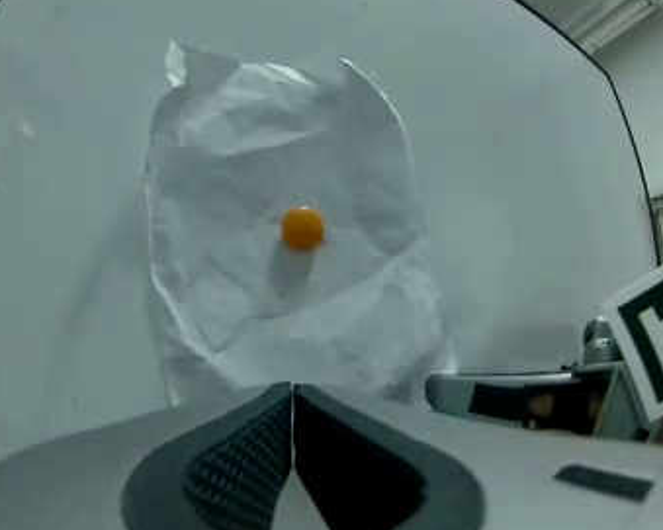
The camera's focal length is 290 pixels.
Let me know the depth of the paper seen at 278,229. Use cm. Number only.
19.7

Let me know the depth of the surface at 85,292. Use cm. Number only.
14.8

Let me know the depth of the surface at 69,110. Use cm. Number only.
14.8

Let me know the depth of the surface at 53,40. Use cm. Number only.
14.1

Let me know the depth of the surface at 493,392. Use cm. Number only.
17.4

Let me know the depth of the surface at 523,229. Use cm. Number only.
29.3

